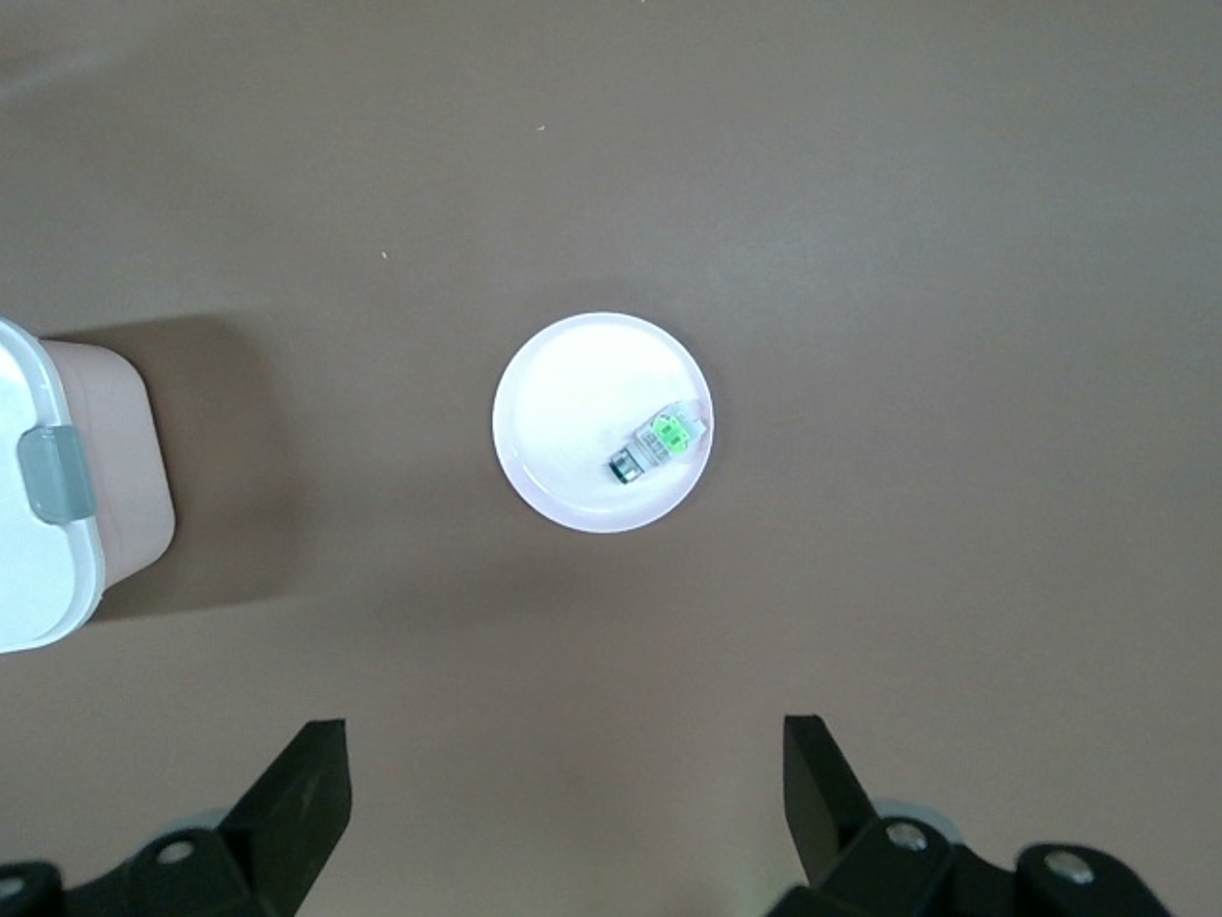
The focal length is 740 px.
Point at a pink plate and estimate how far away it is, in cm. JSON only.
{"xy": [552, 409], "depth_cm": 62.3}
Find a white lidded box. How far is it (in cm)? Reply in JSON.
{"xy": [39, 554], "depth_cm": 50.1}
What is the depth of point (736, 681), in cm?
66.3
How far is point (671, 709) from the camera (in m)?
0.67
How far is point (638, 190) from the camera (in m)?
0.60
